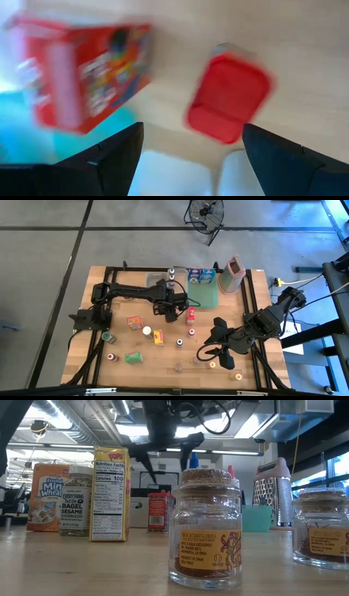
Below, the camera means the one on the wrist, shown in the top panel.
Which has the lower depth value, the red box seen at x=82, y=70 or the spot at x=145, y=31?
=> The red box seen at x=82, y=70.
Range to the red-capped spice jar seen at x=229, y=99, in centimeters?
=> 12.6 centimeters.
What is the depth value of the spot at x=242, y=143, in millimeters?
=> 229 millimeters.
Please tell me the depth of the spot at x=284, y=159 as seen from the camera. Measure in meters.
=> 0.071 meters.
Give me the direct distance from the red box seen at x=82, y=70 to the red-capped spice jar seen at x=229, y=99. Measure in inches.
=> 3.9 inches.
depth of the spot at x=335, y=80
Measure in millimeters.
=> 173 millimeters.
